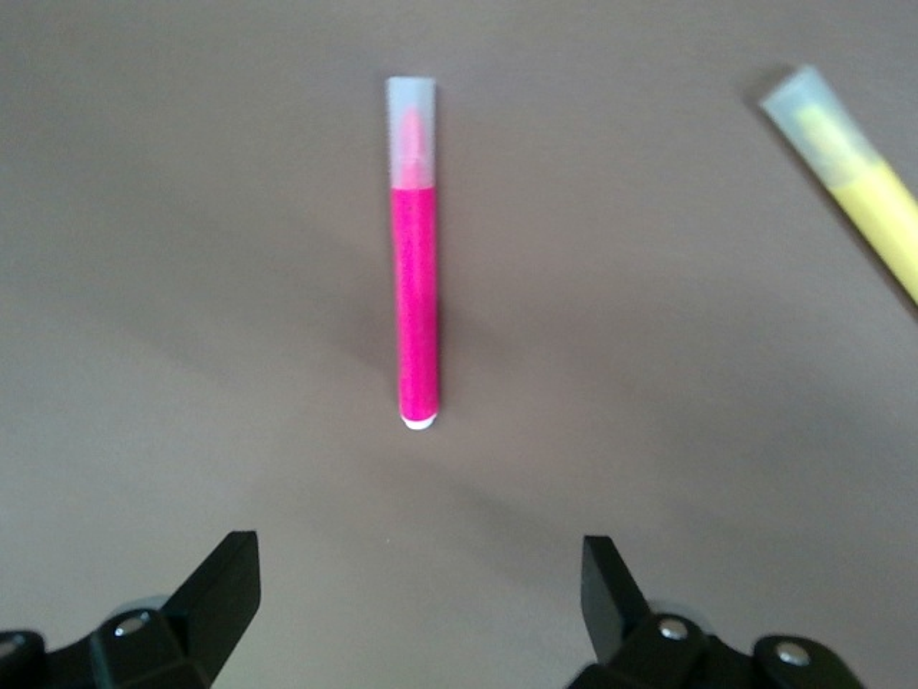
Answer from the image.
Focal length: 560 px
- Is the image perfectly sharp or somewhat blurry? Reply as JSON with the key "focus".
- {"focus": "somewhat blurry"}
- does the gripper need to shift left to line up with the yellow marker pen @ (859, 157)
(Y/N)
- N
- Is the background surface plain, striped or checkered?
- Plain, with soft shadows
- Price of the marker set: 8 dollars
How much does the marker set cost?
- 8 dollars
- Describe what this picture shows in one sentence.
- A pink marker and a partly visible yellow marker, both with translucent caps, lie on a plain greyish surface in front of two black gripper fingers.
